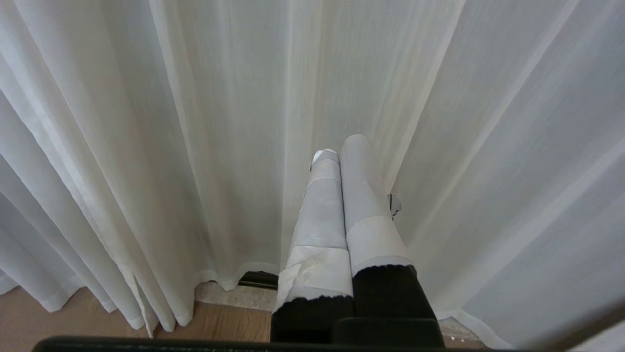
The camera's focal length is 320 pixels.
Q1. Estimate the distance between the camera and the pale stone sill seen at (x=230, y=296).
a) 44.1 inches b) 28.1 inches
A1. a

Q2. Estimate the distance between the camera and the spot at (x=86, y=321).
a) 150.6 inches b) 41.0 inches c) 288.5 inches d) 78.6 inches
A2. b

Q3. Estimate the distance between the camera and the spot at (x=56, y=323).
a) 25.6 inches b) 40.7 inches c) 16.1 inches d) 10.1 inches
A3. b

Q4. Estimate the distance between the camera and the spot at (x=255, y=337).
a) 111.4 inches b) 24.6 inches c) 67.3 inches d) 40.7 inches
A4. d

Q5. Estimate the distance between the camera and the spot at (x=238, y=318).
a) 42.6 inches b) 26.9 inches
A5. a

Q6. Estimate the distance between the camera and the spot at (x=230, y=306).
a) 23.3 inches b) 43.4 inches
A6. b

Q7. If you measured straight from the pale stone sill seen at (x=230, y=296) to the spot at (x=86, y=321) with a ruler, what would you get?
a) 10.6 inches b) 32.3 inches c) 56.5 inches d) 18.5 inches
A7. d

